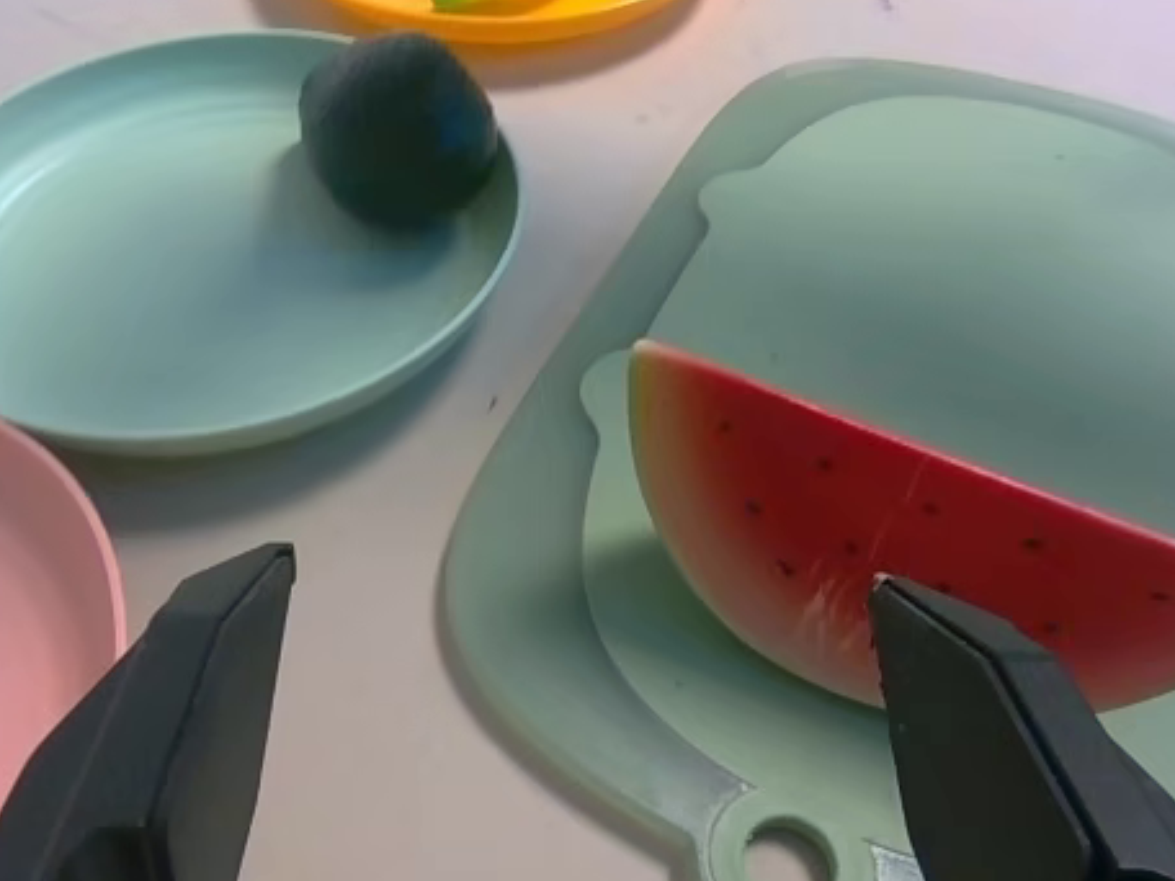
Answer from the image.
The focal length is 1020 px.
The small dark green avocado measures 5.7 cm across.
